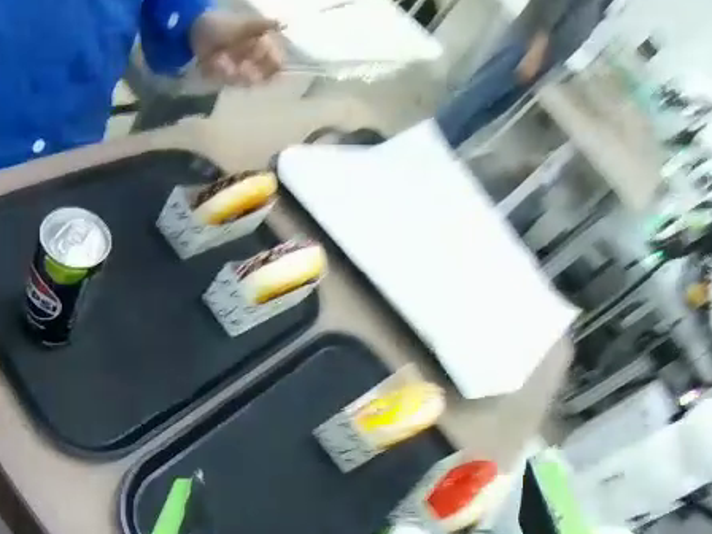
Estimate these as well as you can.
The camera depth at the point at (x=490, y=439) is sixty-six centimetres.
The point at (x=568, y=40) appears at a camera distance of two hundred twenty-one centimetres.
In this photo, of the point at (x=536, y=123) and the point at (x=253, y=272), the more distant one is the point at (x=536, y=123).
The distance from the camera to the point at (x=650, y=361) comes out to two hundred thirty centimetres.
